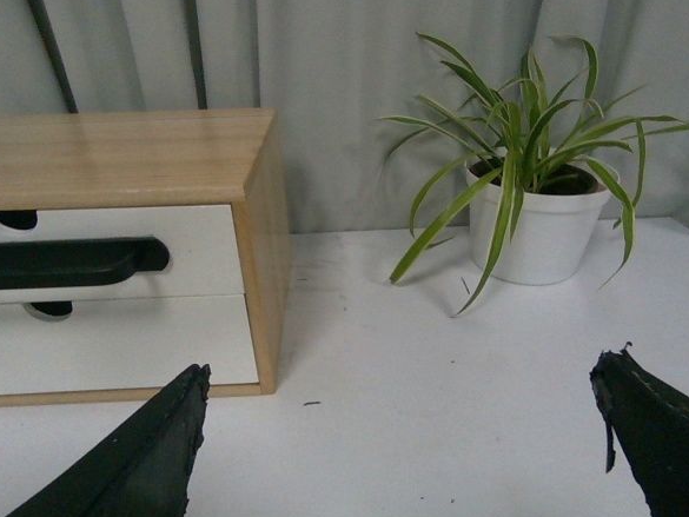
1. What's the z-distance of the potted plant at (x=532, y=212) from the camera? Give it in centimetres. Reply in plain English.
Along the camera's viewing axis, the potted plant at (x=532, y=212) is 52cm out.
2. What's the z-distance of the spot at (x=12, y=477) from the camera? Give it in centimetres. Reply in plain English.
Along the camera's viewing axis, the spot at (x=12, y=477) is 37cm out.
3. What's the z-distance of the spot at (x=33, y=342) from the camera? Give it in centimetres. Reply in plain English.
Along the camera's viewing axis, the spot at (x=33, y=342) is 39cm out.
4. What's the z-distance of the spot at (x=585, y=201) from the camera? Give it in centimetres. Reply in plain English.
Along the camera's viewing axis, the spot at (x=585, y=201) is 50cm out.
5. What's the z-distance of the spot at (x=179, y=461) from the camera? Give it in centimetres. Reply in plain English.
Along the camera's viewing axis, the spot at (x=179, y=461) is 9cm out.
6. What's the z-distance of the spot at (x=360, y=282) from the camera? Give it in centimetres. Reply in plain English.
Along the camera's viewing axis, the spot at (x=360, y=282) is 60cm out.
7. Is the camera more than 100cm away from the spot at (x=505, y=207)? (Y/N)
N.
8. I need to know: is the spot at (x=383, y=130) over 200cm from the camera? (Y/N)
N.
